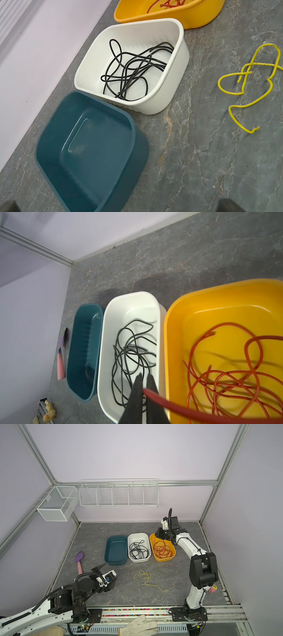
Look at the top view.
Taking depth into account, the point at (80, 203) and the point at (150, 36) are 0.322 metres apart.
Looking through the camera, the point at (267, 99) is about 0.282 metres away.
The point at (65, 20) appears at a camera distance of 0.623 metres.
